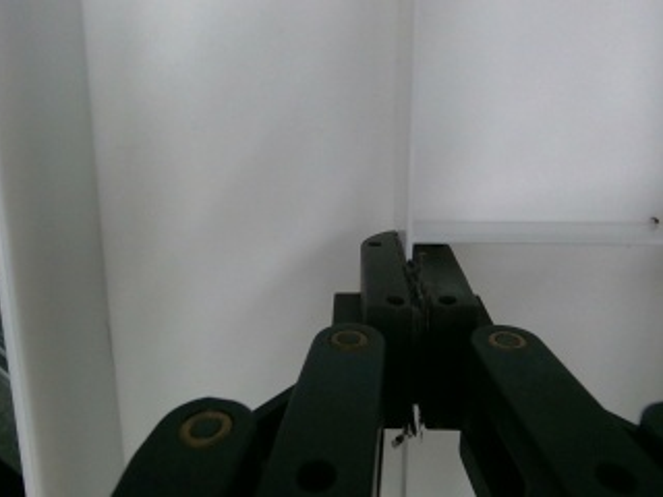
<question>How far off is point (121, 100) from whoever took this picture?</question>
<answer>About 17.6 centimetres.</answer>
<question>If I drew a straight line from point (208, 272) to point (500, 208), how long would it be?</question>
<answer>It comes to 11.7 centimetres.</answer>
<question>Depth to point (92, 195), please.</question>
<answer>About 18.0 centimetres.</answer>
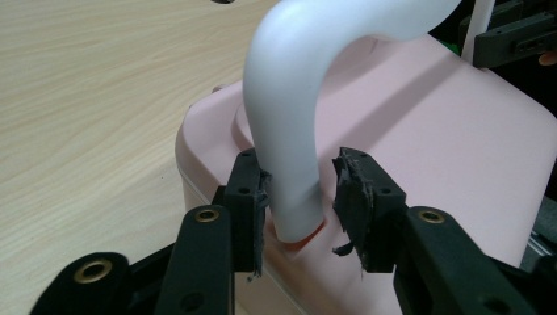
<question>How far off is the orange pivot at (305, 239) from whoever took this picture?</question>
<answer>About 9.5 centimetres.</answer>
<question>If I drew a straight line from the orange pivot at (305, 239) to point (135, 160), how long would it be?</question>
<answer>It comes to 22.6 centimetres.</answer>
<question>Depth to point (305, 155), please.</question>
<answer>About 8.2 centimetres.</answer>
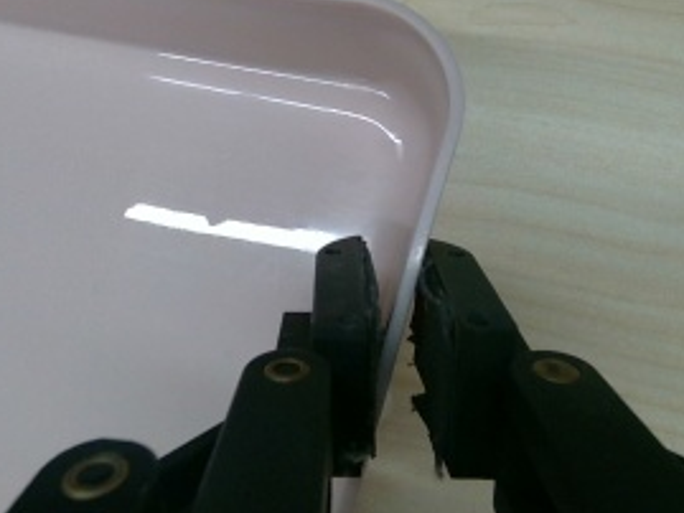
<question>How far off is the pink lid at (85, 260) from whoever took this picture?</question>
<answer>About 18.4 centimetres.</answer>
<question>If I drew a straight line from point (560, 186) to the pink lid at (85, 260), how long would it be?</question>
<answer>It comes to 16.2 centimetres.</answer>
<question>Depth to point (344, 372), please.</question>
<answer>About 8.1 centimetres.</answer>
